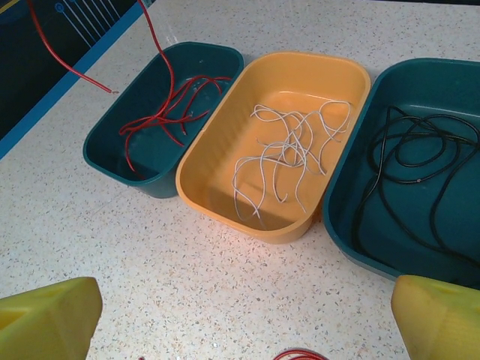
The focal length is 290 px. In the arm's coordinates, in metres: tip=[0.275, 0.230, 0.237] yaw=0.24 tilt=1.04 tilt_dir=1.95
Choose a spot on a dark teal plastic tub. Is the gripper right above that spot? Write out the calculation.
Dark teal plastic tub: at (155, 155)
Going straight down, the gripper lands at: (303, 342)
Offset right in the image ≈ -0.188 m
Offset up in the image ≈ 0.252 m
Image right, in the arm's axes = (cos(yaw), sin(yaw)) = (cos(0.24), sin(0.24)) = (0.971, 0.238)
Image up, in the arm's axes = (-sin(yaw), cos(yaw)) = (-0.238, 0.971)
Move = offset right · image right + offset up · image up = -0.188 · (0.971, 0.238) + 0.252 · (-0.238, 0.971) = (-0.243, 0.200) m
New position = tip + move = (0.275, 0.230) + (-0.243, 0.200) = (0.032, 0.430) m
Distance to move = √((-0.243)² + 0.200²) = 0.315 m
Lined up (within 0.02 m)? 0.315 ≥ 0.02, so no
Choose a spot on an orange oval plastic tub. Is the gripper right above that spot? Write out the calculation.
Orange oval plastic tub: at (286, 82)
Going straight down, the gripper lands at: (303, 342)
Offset right in the image ≈ 0.017 m, after correcting for the viewing angle (in raw pixels, the point is left of the landing spot)
Offset up in the image ≈ 0.322 m
Image right, in the arm's axes = (cos(yaw), sin(yaw)) = (cos(0.24), sin(0.24)) = (0.971, 0.238)
Image up, in the arm's axes = (-sin(yaw), cos(yaw)) = (-0.238, 0.971)
Move = offset right · image right + offset up · image up = 0.017 · (0.971, 0.238) + 0.322 · (-0.238, 0.971) = (-0.060, 0.317) m
New position = tip + move = (0.275, 0.230) + (-0.060, 0.317) = (0.215, 0.547) m
Distance to move = √((-0.060)² + 0.317²) = 0.323 m
Lined up (within 0.02 m)? 0.323 ≥ 0.02, so no
